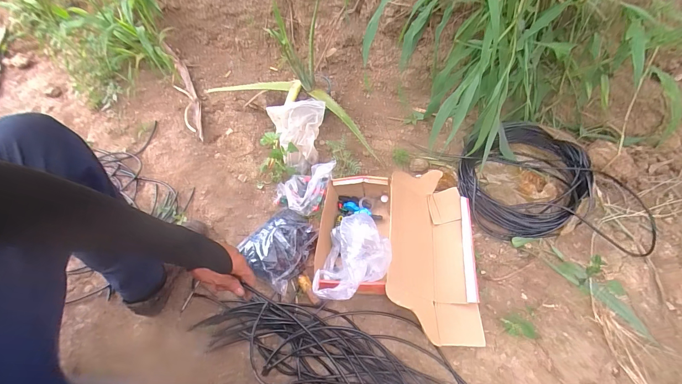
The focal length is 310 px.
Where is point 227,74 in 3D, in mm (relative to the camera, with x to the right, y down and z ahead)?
(-449, -467, 1237)

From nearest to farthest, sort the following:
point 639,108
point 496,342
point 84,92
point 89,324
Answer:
point 496,342 < point 89,324 < point 639,108 < point 84,92

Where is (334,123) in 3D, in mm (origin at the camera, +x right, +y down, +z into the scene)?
(-24, -237, 1079)

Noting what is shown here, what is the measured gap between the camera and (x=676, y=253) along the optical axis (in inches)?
30.34

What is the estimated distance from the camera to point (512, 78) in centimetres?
90.4

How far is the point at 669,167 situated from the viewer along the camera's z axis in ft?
2.898

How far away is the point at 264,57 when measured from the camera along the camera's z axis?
1250 millimetres

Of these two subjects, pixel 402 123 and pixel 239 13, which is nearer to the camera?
pixel 402 123

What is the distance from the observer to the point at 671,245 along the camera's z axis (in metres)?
0.783

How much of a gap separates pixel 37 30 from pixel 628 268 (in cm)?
227.4

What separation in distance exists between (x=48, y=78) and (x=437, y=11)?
1.501m

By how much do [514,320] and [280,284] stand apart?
53.1 cm

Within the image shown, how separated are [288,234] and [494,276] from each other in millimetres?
523

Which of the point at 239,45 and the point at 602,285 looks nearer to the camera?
the point at 602,285

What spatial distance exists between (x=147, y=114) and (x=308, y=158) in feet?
2.116

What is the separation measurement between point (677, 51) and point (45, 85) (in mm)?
2110

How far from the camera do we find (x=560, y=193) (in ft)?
2.804

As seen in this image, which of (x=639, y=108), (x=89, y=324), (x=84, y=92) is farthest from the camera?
(x=84, y=92)

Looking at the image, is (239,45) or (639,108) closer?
(639,108)

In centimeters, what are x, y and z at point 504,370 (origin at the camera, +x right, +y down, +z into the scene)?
(34.1, 37.2, 64.9)

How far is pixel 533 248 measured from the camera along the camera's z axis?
787mm

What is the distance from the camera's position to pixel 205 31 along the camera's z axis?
4.125ft

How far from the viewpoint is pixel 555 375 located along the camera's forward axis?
2.092ft
